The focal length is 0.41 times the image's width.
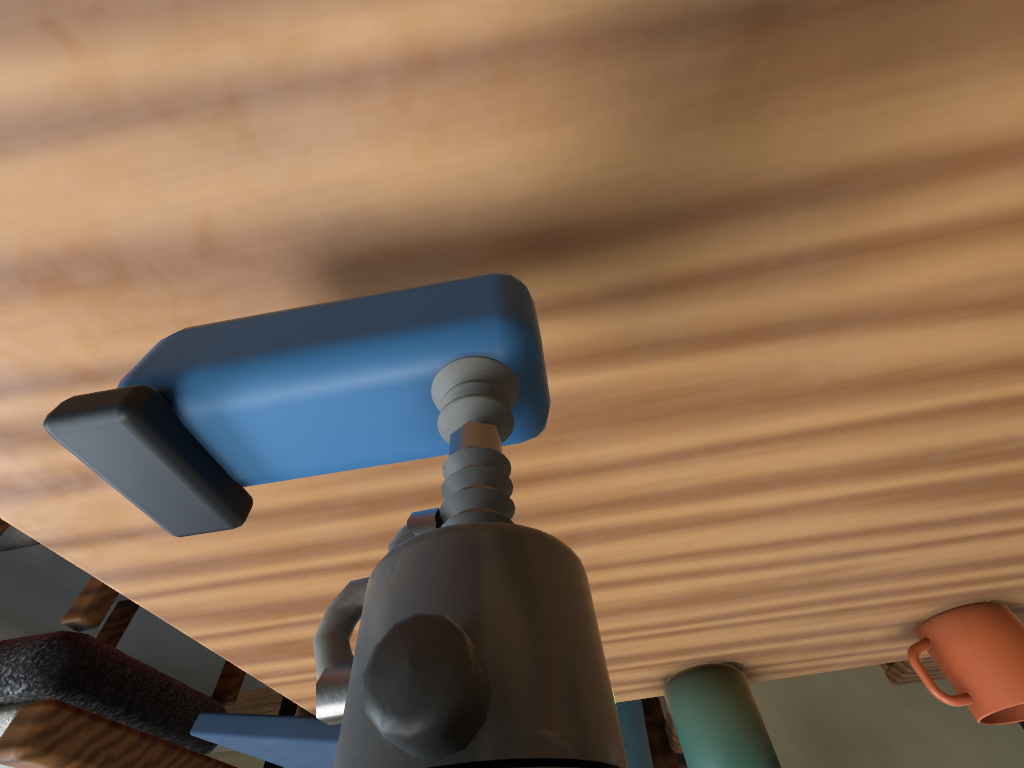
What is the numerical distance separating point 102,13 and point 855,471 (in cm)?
51.7

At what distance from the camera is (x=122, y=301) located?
22.5 cm

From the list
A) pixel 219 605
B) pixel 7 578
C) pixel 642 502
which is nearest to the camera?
pixel 642 502

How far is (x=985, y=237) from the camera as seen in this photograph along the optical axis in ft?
0.781

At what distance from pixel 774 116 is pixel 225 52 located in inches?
8.89

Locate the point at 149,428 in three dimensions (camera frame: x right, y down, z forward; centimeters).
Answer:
(-9.5, 1.2, 11.6)

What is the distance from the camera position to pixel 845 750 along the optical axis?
2.357m

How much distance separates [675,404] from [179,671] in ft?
9.975

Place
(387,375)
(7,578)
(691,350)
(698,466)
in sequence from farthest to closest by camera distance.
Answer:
(7,578), (698,466), (691,350), (387,375)

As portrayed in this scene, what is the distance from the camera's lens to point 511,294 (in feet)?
0.427

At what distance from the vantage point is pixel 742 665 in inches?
24.95

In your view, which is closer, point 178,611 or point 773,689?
point 178,611

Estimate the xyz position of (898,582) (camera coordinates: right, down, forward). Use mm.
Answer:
(438, 225, 499)

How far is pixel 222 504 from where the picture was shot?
137 mm

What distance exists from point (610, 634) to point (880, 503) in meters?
0.318

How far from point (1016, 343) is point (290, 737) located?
0.885m

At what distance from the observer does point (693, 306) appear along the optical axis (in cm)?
25.2

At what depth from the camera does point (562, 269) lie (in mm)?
232

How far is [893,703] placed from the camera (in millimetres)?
2466

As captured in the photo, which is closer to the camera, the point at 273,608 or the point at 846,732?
the point at 273,608

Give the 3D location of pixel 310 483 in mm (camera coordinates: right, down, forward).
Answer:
(-147, 73, 322)

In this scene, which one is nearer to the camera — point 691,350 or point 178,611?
point 691,350

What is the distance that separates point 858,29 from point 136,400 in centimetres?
28.5
